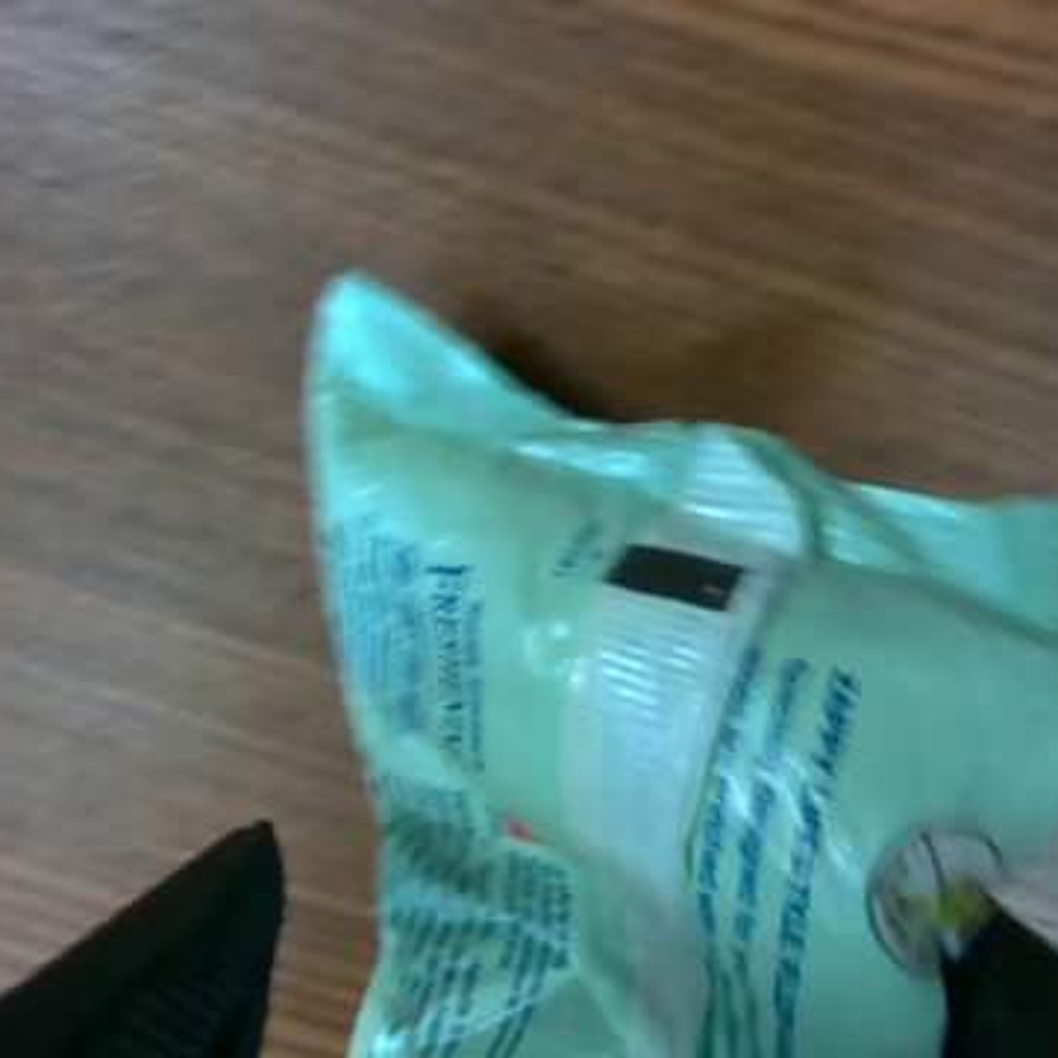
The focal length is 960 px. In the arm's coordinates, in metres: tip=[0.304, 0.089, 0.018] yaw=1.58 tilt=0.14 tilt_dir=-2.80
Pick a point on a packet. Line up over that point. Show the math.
Packet: pixel (750, 692)
Going straight down, the gripper lands at: (580, 723)
Error right in the image ~ 0.016 m
Error up in the image ~ 0.022 m
Image right, in the arm's axes = (cos(yaw), sin(yaw)) = (cos(1.58), sin(1.58)) = (-0.009, 1.000)
Image up, in the arm's axes = (-sin(yaw), cos(yaw)) = (-1.000, -0.009)
Move = error right * image right + error up * image up = 0.016 * (-0.009, 1.000) + 0.022 * (-1.000, -0.009) = (-0.022, 0.016) m
Target = tip + move = (0.304, 0.089) + (-0.022, 0.016) = (0.282, 0.105) m
Distance to move = sqrt((-0.022)**2 + 0.016**2) = 0.027 m
Lined up before moving (within 0.02 m)? 0.027 >= 0.02, so no
